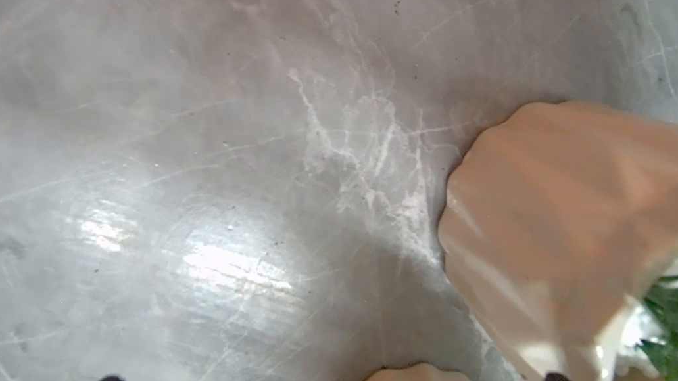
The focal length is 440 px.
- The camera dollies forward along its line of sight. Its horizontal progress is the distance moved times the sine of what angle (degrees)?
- 24 deg
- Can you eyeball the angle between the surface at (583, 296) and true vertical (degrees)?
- 11 deg
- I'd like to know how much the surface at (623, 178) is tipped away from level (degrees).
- 81 deg
